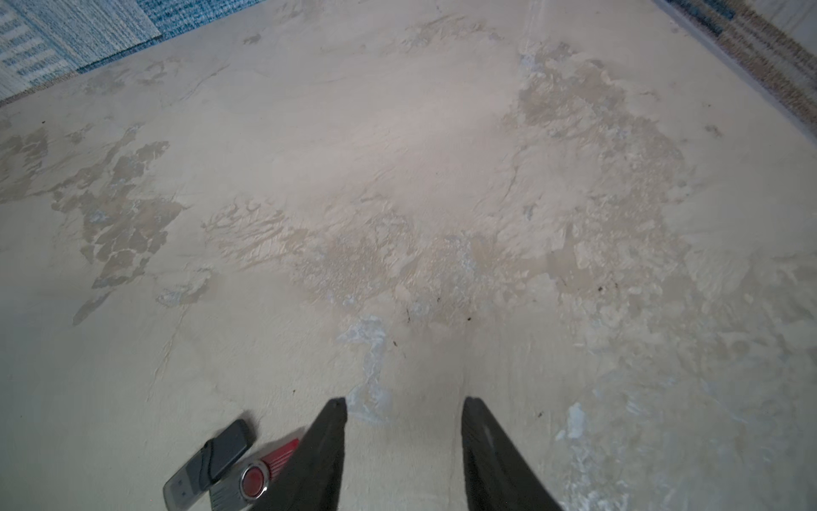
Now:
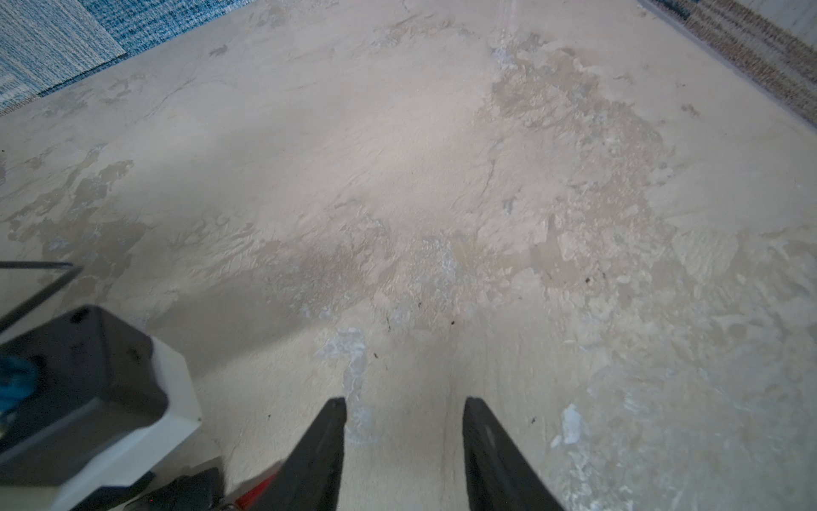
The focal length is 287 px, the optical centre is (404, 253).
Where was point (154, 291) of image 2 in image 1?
[188, 268]
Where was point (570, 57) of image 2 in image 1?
[599, 69]
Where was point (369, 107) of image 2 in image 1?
[397, 106]
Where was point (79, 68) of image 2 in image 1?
[117, 47]
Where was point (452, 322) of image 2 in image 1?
[468, 318]
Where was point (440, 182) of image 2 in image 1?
[463, 184]
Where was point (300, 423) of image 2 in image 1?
[322, 399]
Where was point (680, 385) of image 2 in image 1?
[681, 393]
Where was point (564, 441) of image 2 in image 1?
[568, 435]
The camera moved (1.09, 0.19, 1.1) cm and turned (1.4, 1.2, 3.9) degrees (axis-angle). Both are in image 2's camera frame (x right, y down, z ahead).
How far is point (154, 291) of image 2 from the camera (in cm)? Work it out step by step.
Match in image 1: (188, 268)
Lens distortion: small
With the camera's turn undone = (188, 268) rotated by (-1.4, -1.2, -3.9) degrees = (180, 290)
Shift in x = 180 - 154 = 26 px
Pixels from centre = 180 - 404 = -224 px
Depth = (focal length * move right - pixels from centre * move ahead) / shift = (287 * 1.09 - (-224) * 1.1) / 26 = (312.83 - (-246.4)) / 26 = 559.23 / 26 = 21.5 cm
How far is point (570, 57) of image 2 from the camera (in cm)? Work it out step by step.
Match in image 1: (599, 69)
Lens distortion: small, but non-square pixels can throw off triangulation
Depth ~ 23.2 cm
